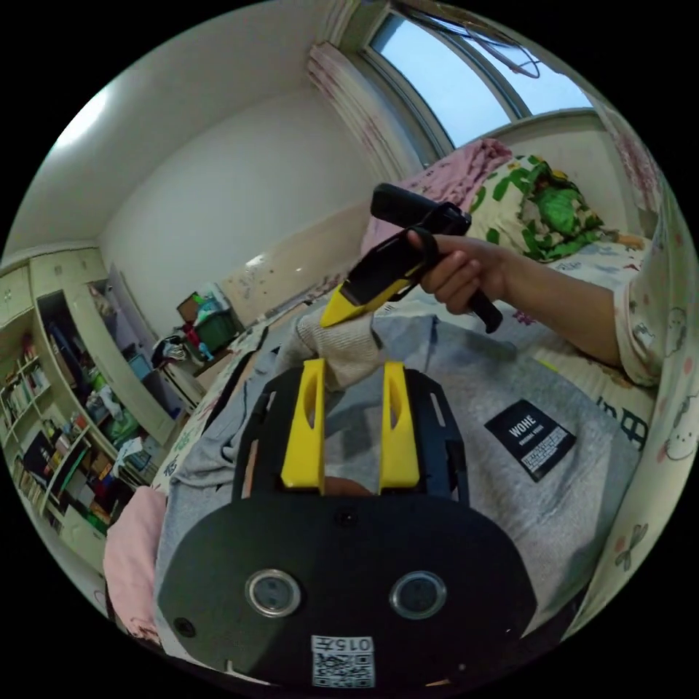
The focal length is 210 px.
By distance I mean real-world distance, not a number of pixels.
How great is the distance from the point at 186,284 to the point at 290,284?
1407mm

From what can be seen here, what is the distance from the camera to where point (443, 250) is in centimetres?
15.8

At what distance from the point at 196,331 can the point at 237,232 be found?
1242mm

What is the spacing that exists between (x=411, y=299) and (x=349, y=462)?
53.8 cm

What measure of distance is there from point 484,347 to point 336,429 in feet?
0.879

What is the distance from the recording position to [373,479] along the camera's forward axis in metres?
0.204

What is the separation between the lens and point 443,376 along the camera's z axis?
28.6 cm

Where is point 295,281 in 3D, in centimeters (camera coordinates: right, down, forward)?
(-63.0, -86.0, 219.5)

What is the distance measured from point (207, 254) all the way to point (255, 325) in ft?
3.711

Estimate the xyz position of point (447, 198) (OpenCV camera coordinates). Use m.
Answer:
(0.413, -0.681, 0.666)

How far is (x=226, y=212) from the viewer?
181.1 centimetres

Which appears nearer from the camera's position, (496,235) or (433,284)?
(433,284)

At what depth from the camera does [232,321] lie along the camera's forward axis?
2193mm

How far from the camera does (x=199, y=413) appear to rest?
0.814 metres

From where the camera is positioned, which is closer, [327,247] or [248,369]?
[248,369]

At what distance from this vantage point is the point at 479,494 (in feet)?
0.454

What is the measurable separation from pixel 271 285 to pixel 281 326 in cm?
105.9

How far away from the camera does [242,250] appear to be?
202.1 centimetres

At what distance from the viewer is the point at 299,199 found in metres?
1.931

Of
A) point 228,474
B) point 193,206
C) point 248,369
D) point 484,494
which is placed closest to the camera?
point 484,494

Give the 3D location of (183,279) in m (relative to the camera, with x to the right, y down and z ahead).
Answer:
(-2.120, -0.975, 1.967)

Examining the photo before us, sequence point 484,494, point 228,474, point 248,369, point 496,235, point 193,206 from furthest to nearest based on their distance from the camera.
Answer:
point 193,206 > point 248,369 > point 496,235 > point 228,474 > point 484,494

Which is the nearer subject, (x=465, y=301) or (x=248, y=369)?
(x=465, y=301)
